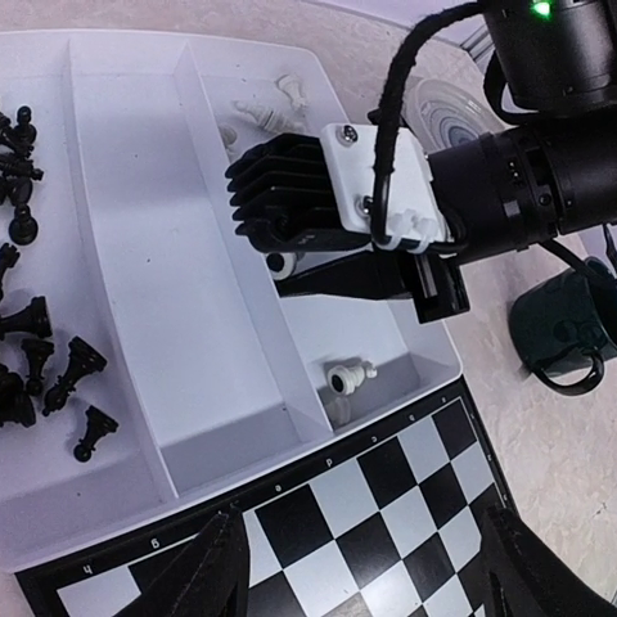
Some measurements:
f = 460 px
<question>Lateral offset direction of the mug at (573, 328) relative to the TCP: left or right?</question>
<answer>right</answer>
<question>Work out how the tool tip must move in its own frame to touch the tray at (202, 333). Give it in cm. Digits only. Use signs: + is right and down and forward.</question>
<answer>(-7.9, 2.1, 13.1)</answer>
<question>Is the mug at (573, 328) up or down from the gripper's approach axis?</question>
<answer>down</answer>
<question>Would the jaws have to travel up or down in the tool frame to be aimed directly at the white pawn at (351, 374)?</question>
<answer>down</answer>
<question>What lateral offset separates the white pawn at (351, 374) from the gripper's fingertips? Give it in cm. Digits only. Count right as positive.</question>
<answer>-0.4</answer>
